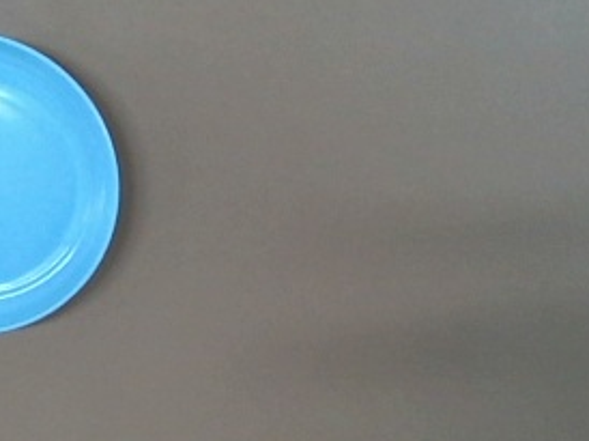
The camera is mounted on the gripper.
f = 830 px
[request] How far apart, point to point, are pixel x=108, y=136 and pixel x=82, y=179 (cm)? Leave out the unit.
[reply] 3.6
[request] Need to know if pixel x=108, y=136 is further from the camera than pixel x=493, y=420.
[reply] Nope.
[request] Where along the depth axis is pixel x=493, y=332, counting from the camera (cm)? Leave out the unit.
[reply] 60.6
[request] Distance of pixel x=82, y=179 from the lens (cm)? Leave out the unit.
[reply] 53.5
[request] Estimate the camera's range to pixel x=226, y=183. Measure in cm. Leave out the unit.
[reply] 55.8
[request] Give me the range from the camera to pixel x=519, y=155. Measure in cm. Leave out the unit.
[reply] 58.4
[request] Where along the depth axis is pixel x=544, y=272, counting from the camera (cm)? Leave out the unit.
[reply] 60.2
